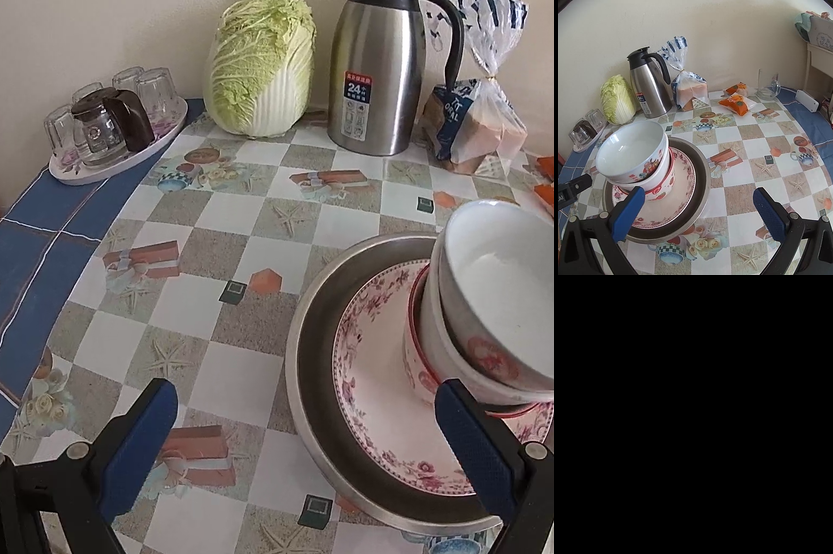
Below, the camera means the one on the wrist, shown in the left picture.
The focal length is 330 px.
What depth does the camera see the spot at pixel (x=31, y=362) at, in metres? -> ~0.265 m
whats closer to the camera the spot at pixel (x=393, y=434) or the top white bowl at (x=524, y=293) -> the top white bowl at (x=524, y=293)
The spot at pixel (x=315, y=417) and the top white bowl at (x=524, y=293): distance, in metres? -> ~0.138 m
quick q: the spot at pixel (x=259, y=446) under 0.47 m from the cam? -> yes
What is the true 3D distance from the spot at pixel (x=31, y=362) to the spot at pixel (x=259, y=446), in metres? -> ~0.254 m
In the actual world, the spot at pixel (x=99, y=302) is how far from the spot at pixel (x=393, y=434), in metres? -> ~0.294 m
